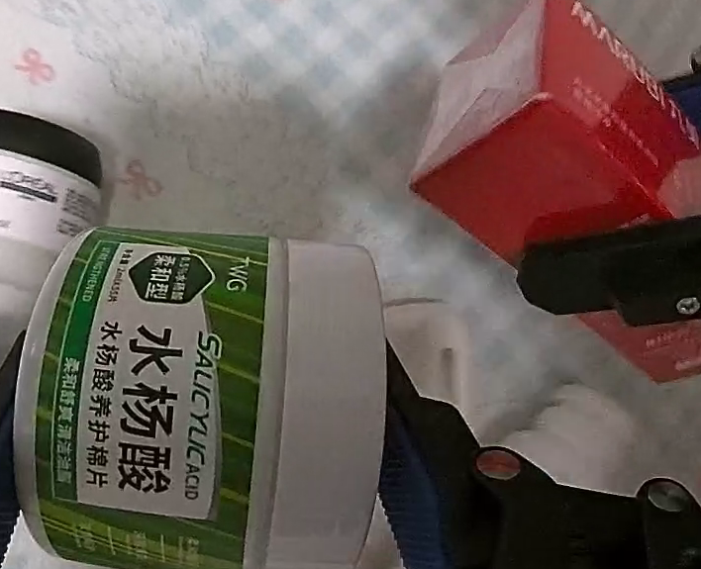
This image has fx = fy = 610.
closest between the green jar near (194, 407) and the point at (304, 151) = The green jar near (194, 407)
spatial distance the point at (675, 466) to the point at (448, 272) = 16 cm
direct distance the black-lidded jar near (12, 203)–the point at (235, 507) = 13 cm
